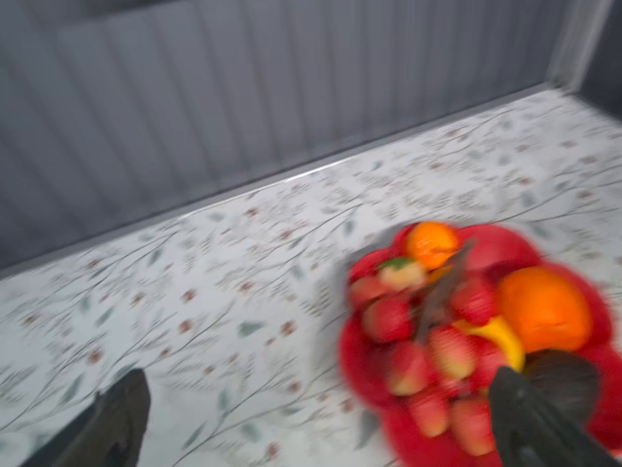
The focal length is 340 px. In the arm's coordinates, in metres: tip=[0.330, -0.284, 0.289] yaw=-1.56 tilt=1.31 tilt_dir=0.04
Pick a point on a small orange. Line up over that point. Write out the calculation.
Small orange: at (543, 308)
Spot straight below the gripper: below the picture
Offset right in the picture ~ 0.181 m
Offset up in the picture ~ 0.124 m
Picture right, in the arm's axes = (cos(yaw), sin(yaw)) = (cos(-1.56), sin(-1.56)) = (0.011, -1.000)
Picture up, in the arm's axes = (-sin(yaw), cos(yaw)) = (1.000, 0.011)
Move = offset right * picture right + offset up * picture up = 0.181 * (0.011, -1.000) + 0.124 * (1.000, 0.011) = (0.126, -0.180) m
Goal = tip + move = (0.330, -0.284) + (0.126, -0.180) = (0.456, -0.464) m
Length of the move = sqrt(0.126**2 + (-0.180)**2) = 0.220 m
Lined up before the move (within 0.02 m)? 0.220 >= 0.02, so no
